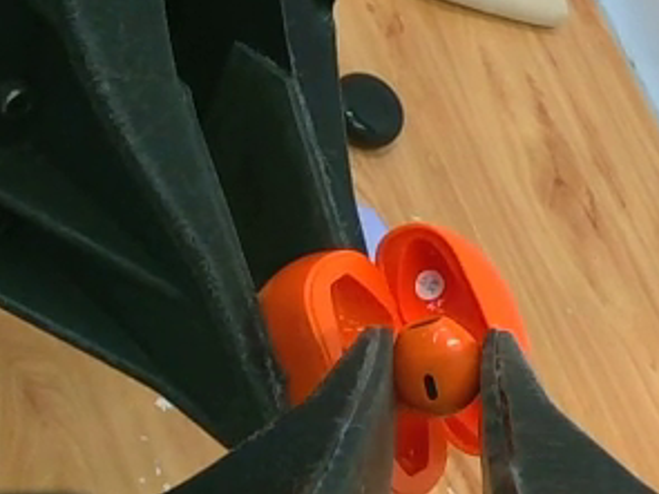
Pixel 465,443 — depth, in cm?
16.8 cm
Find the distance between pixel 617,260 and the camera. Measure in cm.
60.6 cm
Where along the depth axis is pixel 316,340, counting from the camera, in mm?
154 mm
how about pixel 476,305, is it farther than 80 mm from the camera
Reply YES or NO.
YES
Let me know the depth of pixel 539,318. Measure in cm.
54.6 cm
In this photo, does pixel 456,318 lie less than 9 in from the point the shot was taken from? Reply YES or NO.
YES
